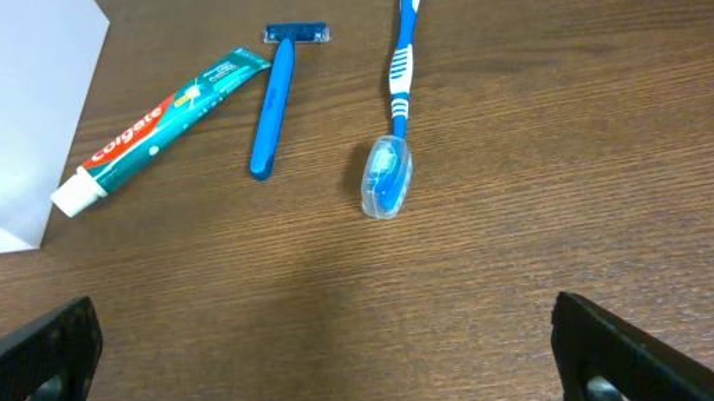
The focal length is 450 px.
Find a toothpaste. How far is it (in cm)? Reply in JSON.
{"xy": [129, 152], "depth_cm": 24.8}
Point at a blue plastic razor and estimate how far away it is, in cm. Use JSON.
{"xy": [300, 32], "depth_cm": 29.3}
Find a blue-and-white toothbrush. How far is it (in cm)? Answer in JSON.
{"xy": [383, 181], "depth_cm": 20.7}
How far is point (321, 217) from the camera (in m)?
0.224
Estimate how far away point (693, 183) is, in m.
0.200
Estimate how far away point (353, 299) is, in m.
0.199
